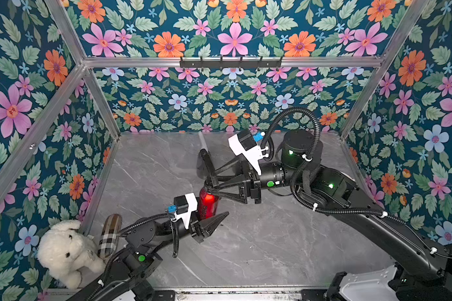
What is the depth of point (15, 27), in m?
0.664
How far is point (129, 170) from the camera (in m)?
1.093
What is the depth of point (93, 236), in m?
0.893
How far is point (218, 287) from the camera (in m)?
0.797
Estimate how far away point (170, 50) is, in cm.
92.7
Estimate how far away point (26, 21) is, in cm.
70.1
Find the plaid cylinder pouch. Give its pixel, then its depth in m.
(108, 240), 0.848 m
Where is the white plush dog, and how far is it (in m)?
(64, 252), 0.678 m
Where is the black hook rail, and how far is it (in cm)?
(261, 64), 93.9 cm
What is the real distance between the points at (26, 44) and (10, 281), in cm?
67.4
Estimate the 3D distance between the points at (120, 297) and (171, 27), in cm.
86.4
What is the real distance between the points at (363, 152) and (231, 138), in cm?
92.6
